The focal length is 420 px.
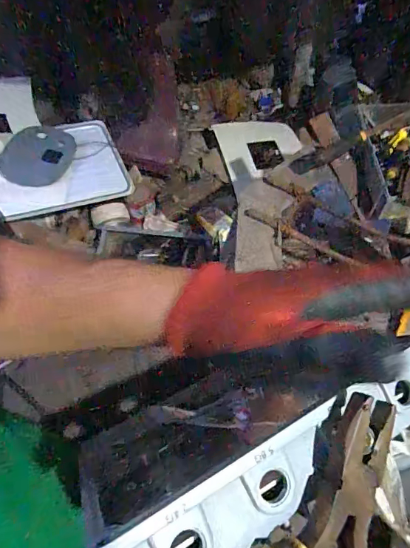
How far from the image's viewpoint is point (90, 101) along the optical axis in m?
1.013

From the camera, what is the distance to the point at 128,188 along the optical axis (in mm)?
976

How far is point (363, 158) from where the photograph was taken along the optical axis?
67.9cm

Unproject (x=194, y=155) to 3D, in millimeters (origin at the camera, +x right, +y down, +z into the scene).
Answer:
(-17, -329, 1195)

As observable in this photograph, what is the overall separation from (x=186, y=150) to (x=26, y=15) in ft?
2.153

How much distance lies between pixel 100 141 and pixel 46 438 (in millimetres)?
872

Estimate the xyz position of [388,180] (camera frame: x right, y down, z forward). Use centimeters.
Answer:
(30.1, -15.0, 65.2)

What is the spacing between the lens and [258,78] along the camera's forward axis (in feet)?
4.090

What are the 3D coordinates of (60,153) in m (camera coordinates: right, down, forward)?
(-0.327, -0.280, 1.031)

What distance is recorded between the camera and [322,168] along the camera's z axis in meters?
0.696

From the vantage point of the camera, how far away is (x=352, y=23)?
1000mm

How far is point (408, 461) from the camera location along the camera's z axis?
0.723 metres

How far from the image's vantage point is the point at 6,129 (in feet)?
3.483

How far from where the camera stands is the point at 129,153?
114.6cm
